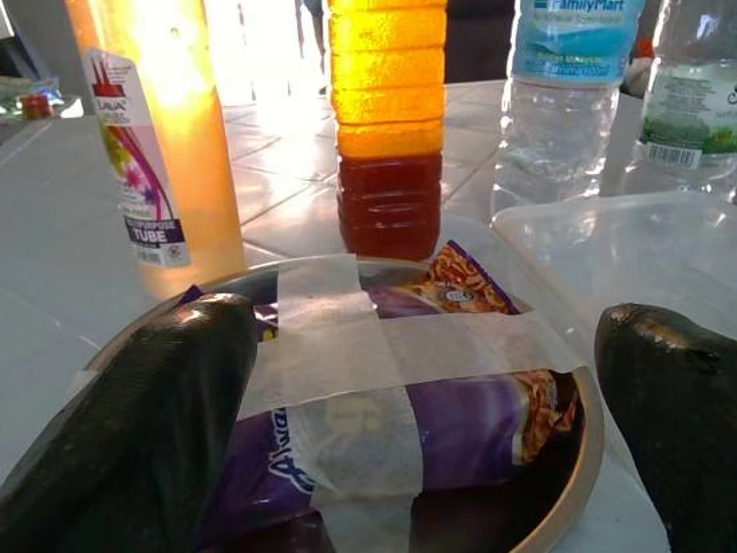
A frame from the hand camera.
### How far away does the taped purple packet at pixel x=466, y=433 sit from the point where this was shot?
About 14.9 cm from the camera.

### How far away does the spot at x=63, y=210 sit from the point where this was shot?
About 41.3 cm from the camera.

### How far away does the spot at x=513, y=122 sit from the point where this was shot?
About 30.1 cm from the camera.

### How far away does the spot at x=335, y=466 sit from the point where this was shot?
About 14.4 cm from the camera.

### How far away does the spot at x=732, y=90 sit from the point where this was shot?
About 27.9 cm from the camera.

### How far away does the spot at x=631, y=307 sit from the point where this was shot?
About 9.1 cm from the camera.

